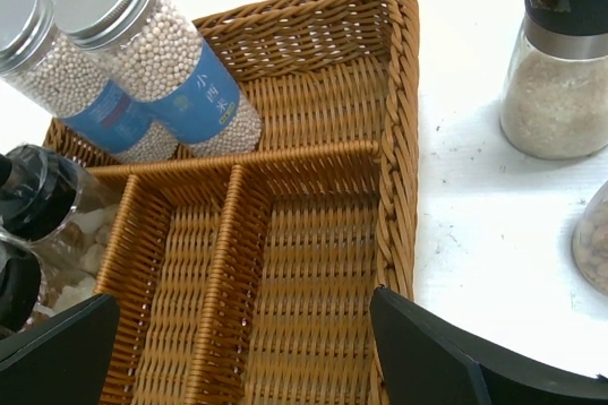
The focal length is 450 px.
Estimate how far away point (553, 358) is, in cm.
22.0
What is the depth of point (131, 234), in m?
0.31
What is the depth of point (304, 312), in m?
0.27
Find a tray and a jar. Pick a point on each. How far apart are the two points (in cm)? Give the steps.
Tray: at (245, 401), depth ≈ 26.9 cm
Jar: at (121, 16), depth ≈ 21.9 cm
Offset across the image ≈ 21.6 cm
Depth offset = 26.9 - 21.9 = 5.0 cm
Distance = sqrt(offset across the image^2 + depth offset^2) = sqrt(21.6^2 + 5.0^2) = 22.2 cm
